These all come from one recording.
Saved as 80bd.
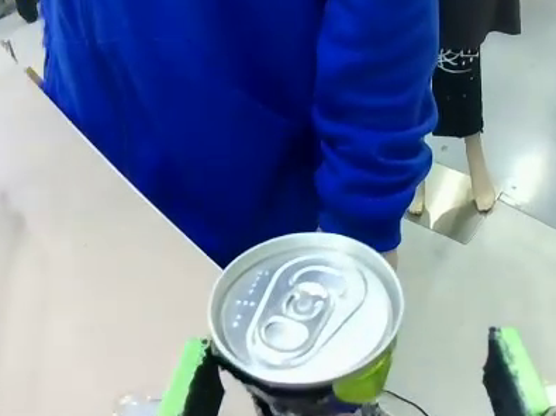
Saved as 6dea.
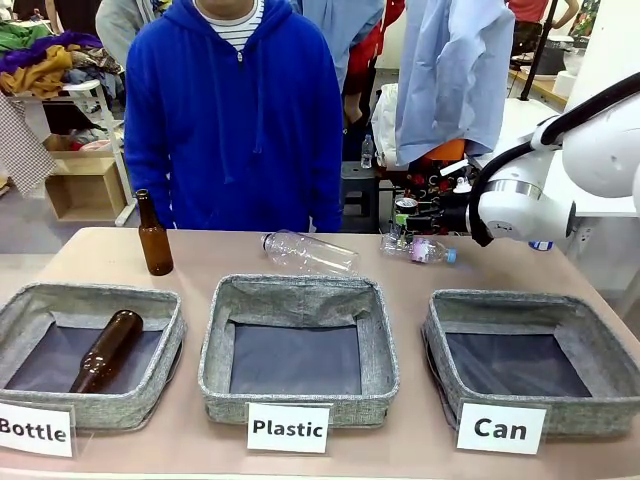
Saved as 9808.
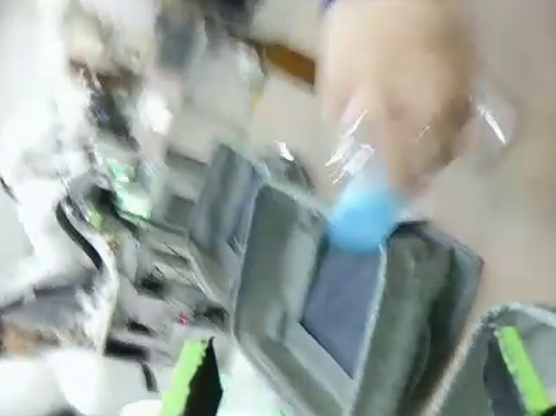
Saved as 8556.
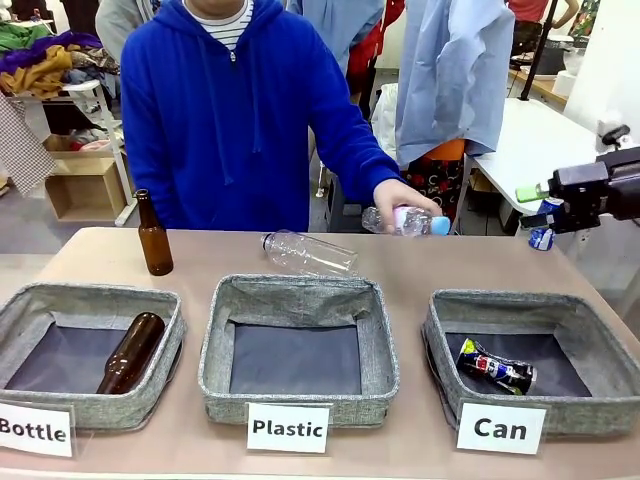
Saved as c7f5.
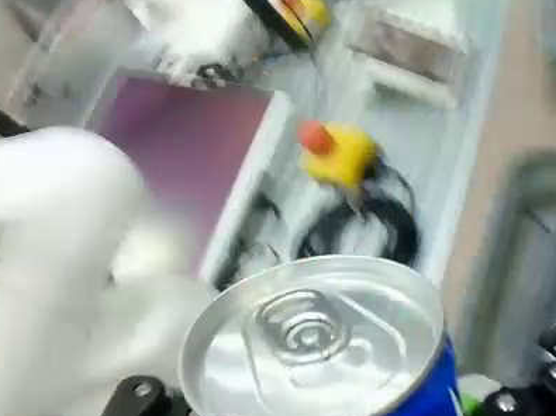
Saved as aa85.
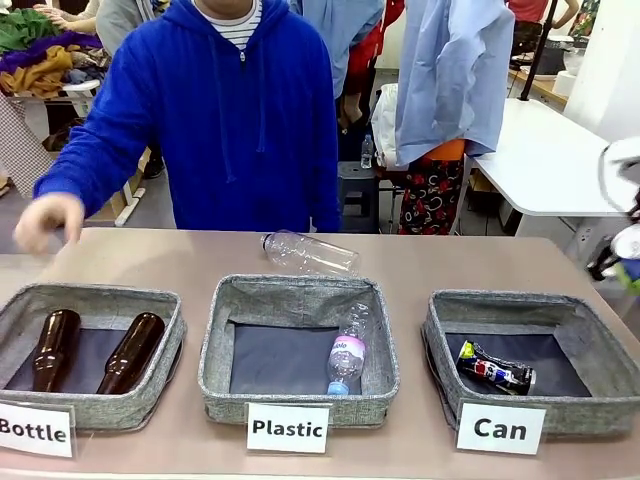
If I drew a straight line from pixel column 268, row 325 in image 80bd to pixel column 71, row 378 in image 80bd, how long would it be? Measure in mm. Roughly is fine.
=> A straight line from pixel column 268, row 325 in image 80bd to pixel column 71, row 378 in image 80bd would be 174 millimeters long.
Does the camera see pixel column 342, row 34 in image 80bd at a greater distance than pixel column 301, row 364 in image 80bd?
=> Yep.
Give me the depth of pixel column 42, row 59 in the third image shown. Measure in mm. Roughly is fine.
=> From the lens, pixel column 42, row 59 in the third image shown is about 4943 millimeters away.
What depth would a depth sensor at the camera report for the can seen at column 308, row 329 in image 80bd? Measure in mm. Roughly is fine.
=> The camera depth at the can seen at column 308, row 329 in image 80bd is 127 millimeters.
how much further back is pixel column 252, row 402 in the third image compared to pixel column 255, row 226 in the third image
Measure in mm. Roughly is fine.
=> From the viewpoint, pixel column 252, row 402 in the third image is farther than pixel column 255, row 226 in the third image by approximately 335 millimeters.
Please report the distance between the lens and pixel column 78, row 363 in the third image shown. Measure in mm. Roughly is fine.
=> Pixel column 78, row 363 in the third image shown lies at roughly 860 millimeters from the camera.
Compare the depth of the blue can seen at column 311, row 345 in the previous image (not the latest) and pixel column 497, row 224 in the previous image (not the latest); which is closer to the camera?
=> Out of the blue can seen at column 311, row 345 in the previous image (not the latest) and pixel column 497, row 224 in the previous image (not the latest), closest to the camera is the blue can seen at column 311, row 345 in the previous image (not the latest).
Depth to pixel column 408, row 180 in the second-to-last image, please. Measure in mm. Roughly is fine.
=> Seen from the camera, pixel column 408, row 180 in the second-to-last image lies at a depth of 622 millimeters.
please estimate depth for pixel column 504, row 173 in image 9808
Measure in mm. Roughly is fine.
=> The camera's distance to pixel column 504, row 173 in image 9808 comes out to 438 millimeters.
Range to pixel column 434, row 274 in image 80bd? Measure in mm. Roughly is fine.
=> The camera depth at pixel column 434, row 274 in image 80bd is 1318 millimeters.
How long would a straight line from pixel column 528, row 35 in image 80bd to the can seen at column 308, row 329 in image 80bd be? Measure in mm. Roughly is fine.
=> distance from pixel column 528, row 35 in image 80bd to the can seen at column 308, row 329 in image 80bd is roughly 2780 millimeters
